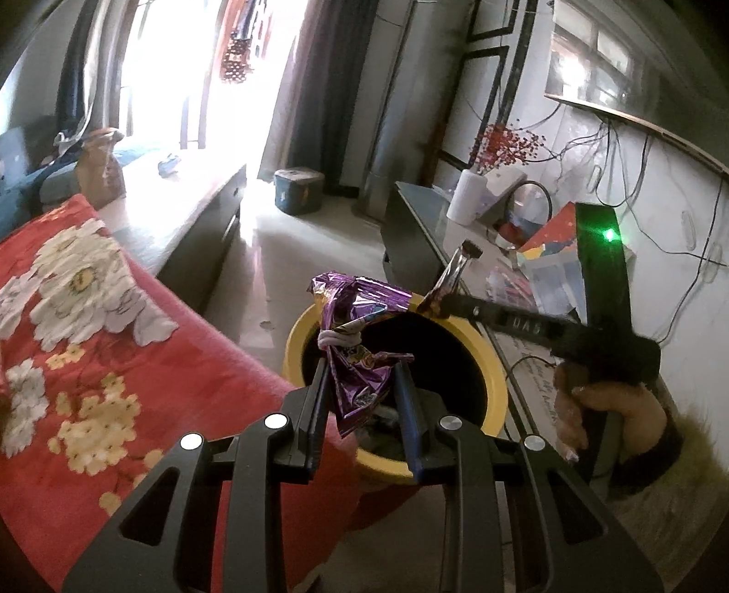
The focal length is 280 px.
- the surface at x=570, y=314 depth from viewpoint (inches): 21
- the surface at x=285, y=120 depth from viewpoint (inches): 61
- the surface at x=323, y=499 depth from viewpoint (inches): 5
